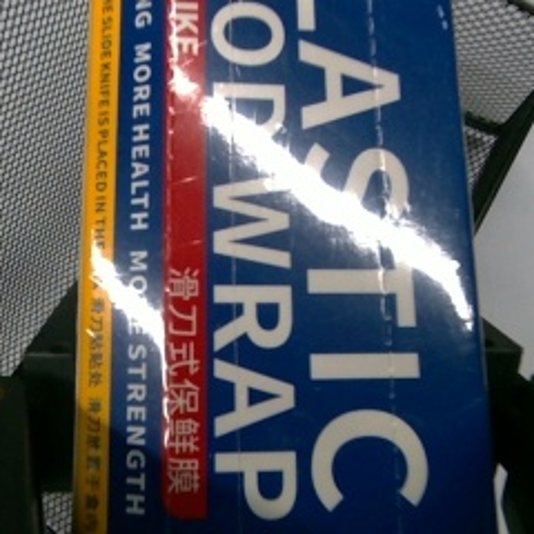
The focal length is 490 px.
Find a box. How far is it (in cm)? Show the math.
Position in the image: (283, 394)
Endpoints: (83, 267), (472, 267)
Apparent span = 472 − 83 = 389 px
Real span ≈ 6.2 cm
Depth = focal length × real span ÷ apparent span = 490 × 6.2 ÷ 389 = 7.8 cm
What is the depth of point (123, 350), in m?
0.07
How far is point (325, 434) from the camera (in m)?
0.07
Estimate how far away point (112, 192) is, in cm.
7.8
